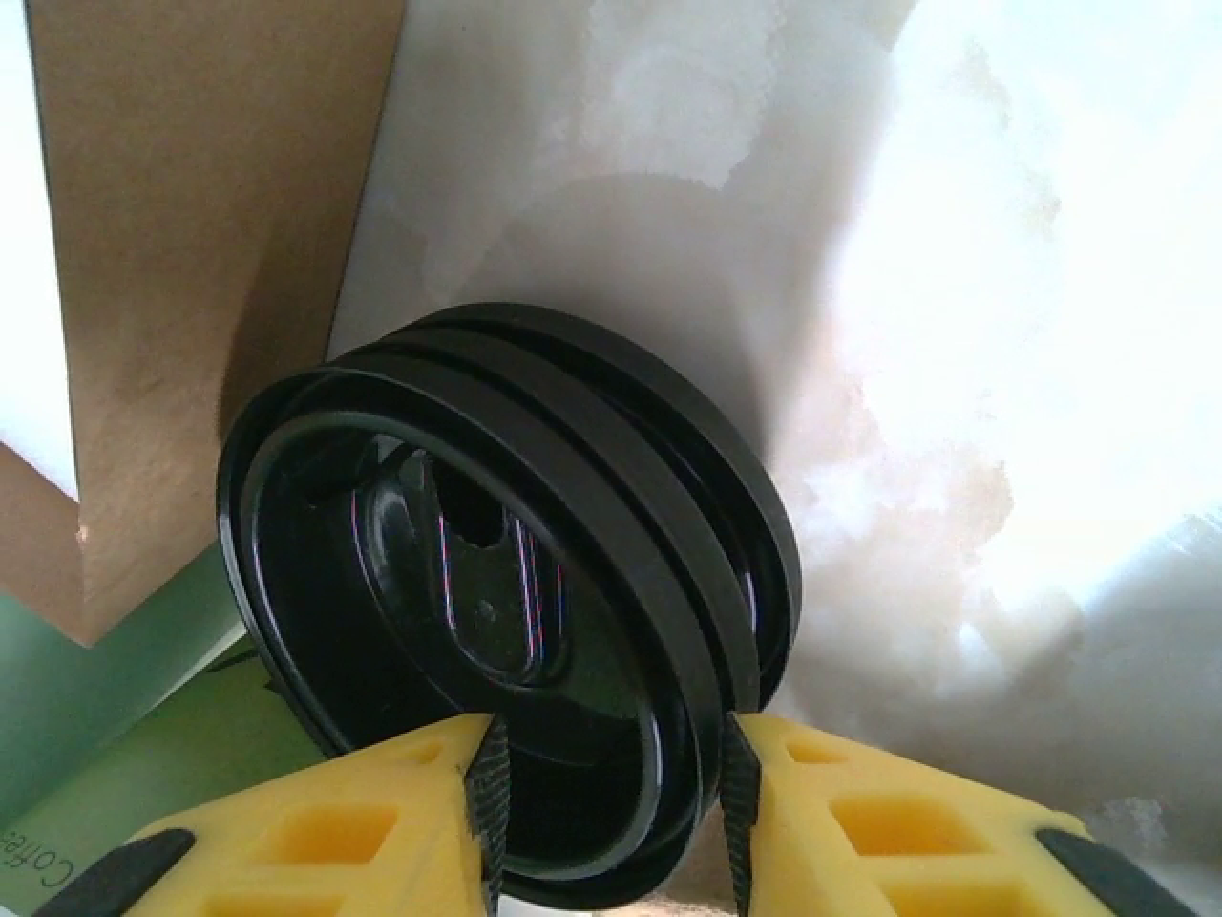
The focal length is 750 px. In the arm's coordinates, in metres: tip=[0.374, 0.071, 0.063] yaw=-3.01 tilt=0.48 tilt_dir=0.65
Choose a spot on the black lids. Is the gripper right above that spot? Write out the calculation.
Black lids: at (516, 574)
Spot straight below the gripper: (623, 736)
Error right in the picture ≈ -0.029 m
Error up in the picture ≈ -0.005 m, ignoring height (the point only appears above the landing spot because of the viewpoint)
Picture right, in the arm's axes = (cos(yaw), sin(yaw)) = (cos(-3.01), sin(-3.01)) = (-0.991, -0.131)
Picture up, in the arm's axes = (-sin(yaw), cos(yaw)) = (0.131, -0.991)
Move = error right * picture right + error up * picture up = -0.029 * (-0.991, -0.131) + (-0.005) * (0.131, -0.991) = (0.028, 0.009) m
Goal = tip + move = (0.374, 0.071) + (0.028, 0.009) = (0.402, 0.080) m
Distance to move = sqrt(0.028^2 + 0.009^2) = 0.029 m
Lined up (within 0.02 m)? 0.029 >= 0.02, so no
